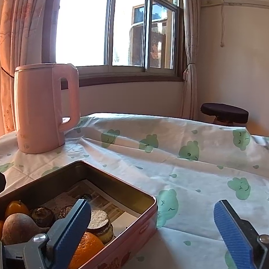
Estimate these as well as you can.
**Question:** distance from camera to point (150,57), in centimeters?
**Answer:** 179.6 centimeters from the camera.

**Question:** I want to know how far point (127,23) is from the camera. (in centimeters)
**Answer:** Close to 152.4 centimeters.

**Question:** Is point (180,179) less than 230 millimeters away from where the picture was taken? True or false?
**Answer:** False.

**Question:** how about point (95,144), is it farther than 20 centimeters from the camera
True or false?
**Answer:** True.

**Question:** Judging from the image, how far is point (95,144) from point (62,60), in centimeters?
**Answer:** That's roughly 104.8 centimeters.

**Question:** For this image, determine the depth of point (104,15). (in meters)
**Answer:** Close to 1.293 meters.

